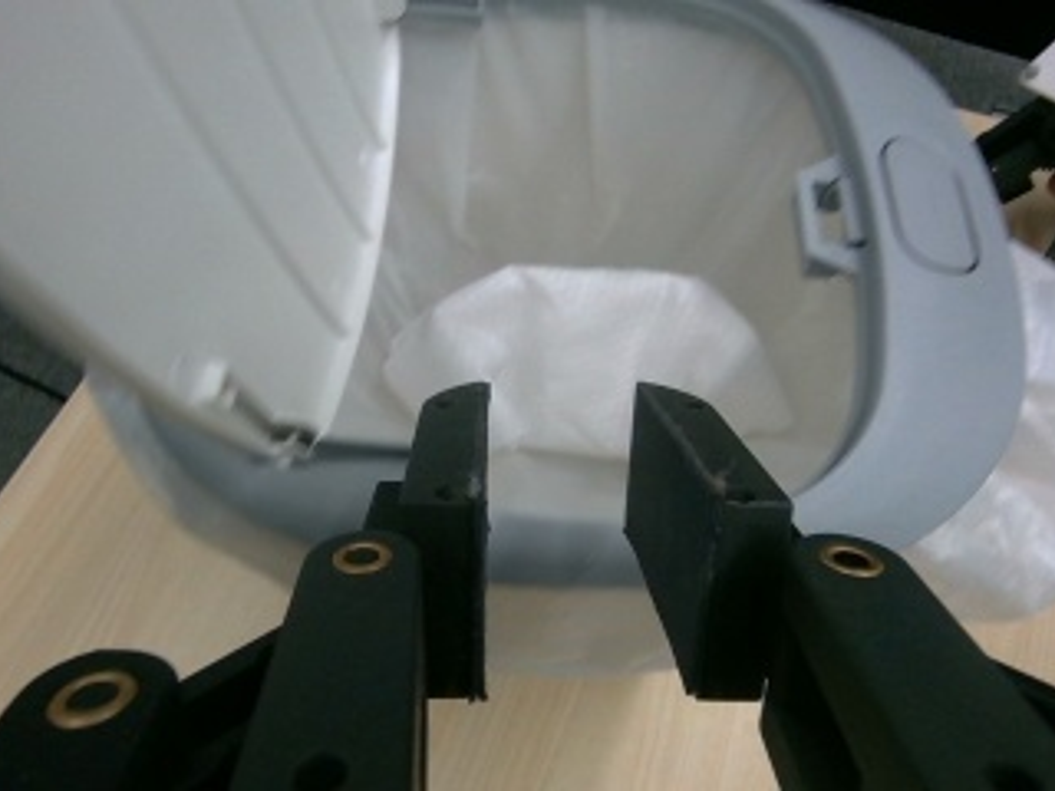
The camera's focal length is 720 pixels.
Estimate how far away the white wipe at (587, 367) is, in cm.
22.7
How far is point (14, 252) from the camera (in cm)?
7.8
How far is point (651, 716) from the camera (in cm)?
35.0
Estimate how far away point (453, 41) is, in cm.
22.6
